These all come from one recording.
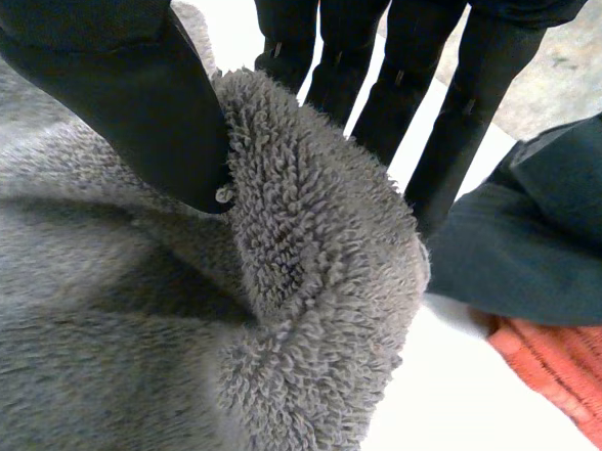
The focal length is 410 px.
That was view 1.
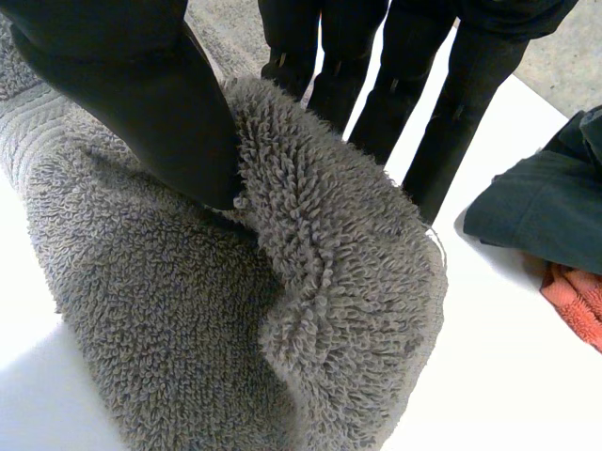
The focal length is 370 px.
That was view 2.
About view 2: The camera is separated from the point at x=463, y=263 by 9.7 inches.
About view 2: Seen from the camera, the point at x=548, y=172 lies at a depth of 10.1 inches.
